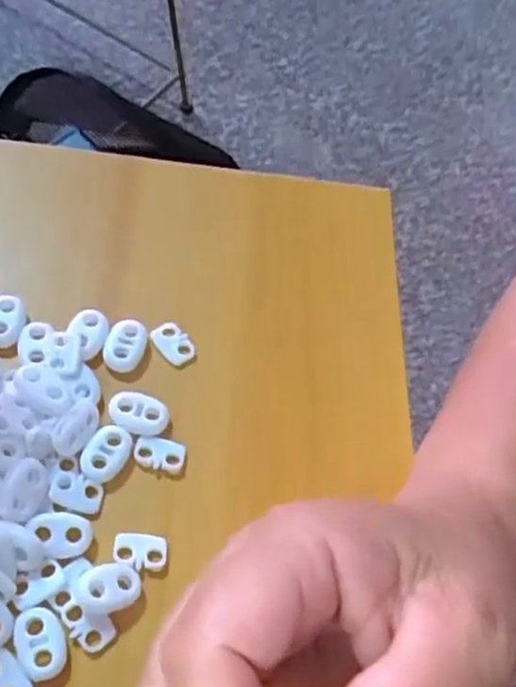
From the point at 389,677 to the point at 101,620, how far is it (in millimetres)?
114

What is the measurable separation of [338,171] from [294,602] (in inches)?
41.77

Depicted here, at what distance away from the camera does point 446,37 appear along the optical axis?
1374 millimetres

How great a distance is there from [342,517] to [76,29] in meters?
1.280

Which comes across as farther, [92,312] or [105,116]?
[105,116]

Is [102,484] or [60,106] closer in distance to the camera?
[102,484]

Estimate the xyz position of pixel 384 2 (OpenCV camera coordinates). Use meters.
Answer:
(0.224, -0.615, 1.401)

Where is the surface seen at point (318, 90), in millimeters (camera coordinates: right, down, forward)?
(96, -414, 1246)

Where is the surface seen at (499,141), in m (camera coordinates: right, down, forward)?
(0.391, -0.326, 1.253)

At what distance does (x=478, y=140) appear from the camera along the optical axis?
4.076 ft

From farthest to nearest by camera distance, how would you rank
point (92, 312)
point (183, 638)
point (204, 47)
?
point (204, 47) > point (92, 312) > point (183, 638)

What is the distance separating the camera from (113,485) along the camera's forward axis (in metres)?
0.247

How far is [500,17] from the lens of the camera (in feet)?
4.725

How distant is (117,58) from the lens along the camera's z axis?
48.26 inches

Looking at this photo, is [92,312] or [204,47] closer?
[92,312]

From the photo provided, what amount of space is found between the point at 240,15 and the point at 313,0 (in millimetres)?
136

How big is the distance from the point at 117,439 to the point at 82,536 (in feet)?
0.126

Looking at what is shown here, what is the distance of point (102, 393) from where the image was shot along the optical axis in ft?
0.871

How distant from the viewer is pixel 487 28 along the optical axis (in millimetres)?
1413

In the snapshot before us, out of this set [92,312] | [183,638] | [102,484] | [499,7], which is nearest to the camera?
[183,638]

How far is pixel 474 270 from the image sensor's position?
1.089m

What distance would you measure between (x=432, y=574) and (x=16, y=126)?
657 mm

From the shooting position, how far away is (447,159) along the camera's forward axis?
1202mm
